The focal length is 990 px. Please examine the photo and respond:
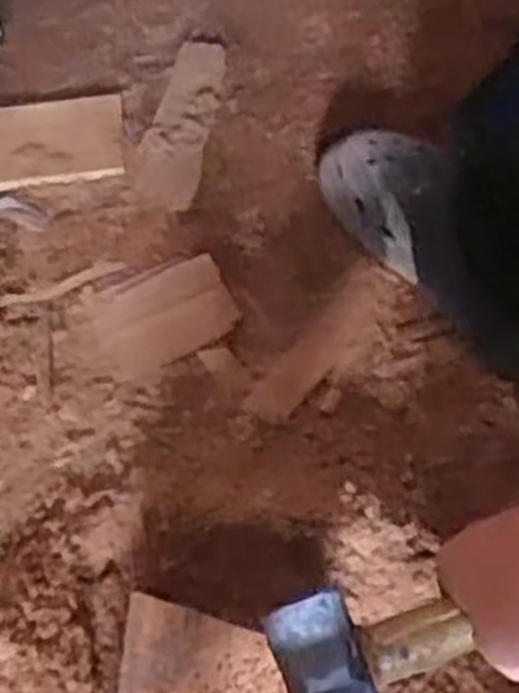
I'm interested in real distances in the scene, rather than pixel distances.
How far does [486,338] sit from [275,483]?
0.772ft

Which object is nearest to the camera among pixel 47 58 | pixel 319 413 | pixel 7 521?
pixel 7 521

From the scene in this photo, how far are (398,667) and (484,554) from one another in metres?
0.077

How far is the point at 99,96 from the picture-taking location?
898 millimetres

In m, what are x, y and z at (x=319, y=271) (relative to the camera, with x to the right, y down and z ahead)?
(0.050, -0.064, 0.833)

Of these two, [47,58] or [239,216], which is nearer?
[239,216]

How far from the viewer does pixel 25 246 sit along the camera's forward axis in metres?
0.815

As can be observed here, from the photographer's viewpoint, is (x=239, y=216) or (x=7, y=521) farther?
(x=239, y=216)

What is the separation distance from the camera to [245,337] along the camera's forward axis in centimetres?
77.1

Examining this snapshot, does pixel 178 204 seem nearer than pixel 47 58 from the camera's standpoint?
Yes

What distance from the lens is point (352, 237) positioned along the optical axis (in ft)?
2.817

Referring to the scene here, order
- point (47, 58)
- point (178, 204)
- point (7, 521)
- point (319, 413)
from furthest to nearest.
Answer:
1. point (47, 58)
2. point (178, 204)
3. point (319, 413)
4. point (7, 521)

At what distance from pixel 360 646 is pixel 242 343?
29.9 centimetres

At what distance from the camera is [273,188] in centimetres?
87.6

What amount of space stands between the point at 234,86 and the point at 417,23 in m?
0.207

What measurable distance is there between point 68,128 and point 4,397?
0.278 m

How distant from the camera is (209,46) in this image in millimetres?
962

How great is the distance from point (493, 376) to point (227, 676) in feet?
1.116

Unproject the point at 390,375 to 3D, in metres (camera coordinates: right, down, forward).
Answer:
(0.101, 0.021, 0.779)

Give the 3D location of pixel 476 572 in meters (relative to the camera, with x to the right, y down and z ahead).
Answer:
(0.101, 0.105, 0.485)

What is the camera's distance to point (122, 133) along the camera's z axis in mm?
886

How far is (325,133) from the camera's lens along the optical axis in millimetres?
910

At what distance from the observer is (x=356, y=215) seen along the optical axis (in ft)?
2.732
